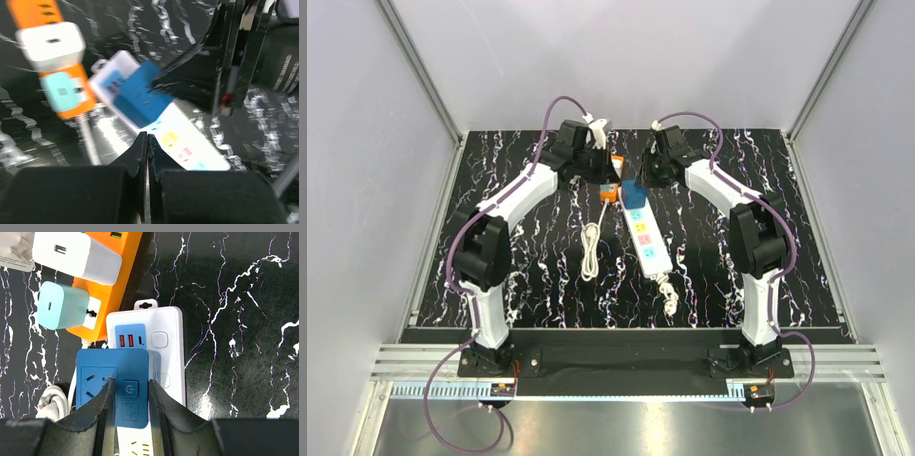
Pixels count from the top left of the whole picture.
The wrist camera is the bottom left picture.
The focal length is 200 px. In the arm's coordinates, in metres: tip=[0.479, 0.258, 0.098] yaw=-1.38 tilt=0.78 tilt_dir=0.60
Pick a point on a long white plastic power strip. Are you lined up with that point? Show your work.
Long white plastic power strip: at (172, 366)
Spot straight below the gripper: (133, 384)
Gap right in the image ≈ 0.017 m
Gap up in the image ≈ 0.002 m
Image right, in the arm's axes = (cos(yaw), sin(yaw)) = (cos(-1.38), sin(-1.38)) = (0.190, -0.982)
Image up, in the arm's axes = (-sin(yaw), cos(yaw)) = (0.982, 0.190)
Move = gap right × image right + gap up × image up = 0.017 × (0.190, -0.982) + 0.002 × (0.982, 0.190) = (0.005, -0.016) m
Goal = tip + move = (0.479, 0.258) + (0.005, -0.016) = (0.484, 0.242) m
Distance to move = √(0.005² + (-0.016)²) = 0.017 m
Lined up (within 0.02 m)? 0.017 < 0.02, so yes
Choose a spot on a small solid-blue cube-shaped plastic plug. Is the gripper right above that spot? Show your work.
Small solid-blue cube-shaped plastic plug: at (92, 369)
Spot straight below the gripper: (133, 384)
Gap right in the image ≈ -0.032 m
Gap up in the image ≈ 0.009 m
Image right, in the arm's axes = (cos(yaw), sin(yaw)) = (cos(-1.38), sin(-1.38)) = (0.190, -0.982)
Image up, in the arm's axes = (-sin(yaw), cos(yaw)) = (0.982, 0.190)
Move = gap right × image right + gap up × image up = -0.032 × (0.190, -0.982) + 0.009 × (0.982, 0.190) = (0.003, 0.033) m
Goal = tip + move = (0.479, 0.258) + (0.003, 0.033) = (0.482, 0.291) m
Distance to move = √(0.003² + 0.033²) = 0.033 m
Lined up (within 0.02 m)? 0.033 ≥ 0.02, so no
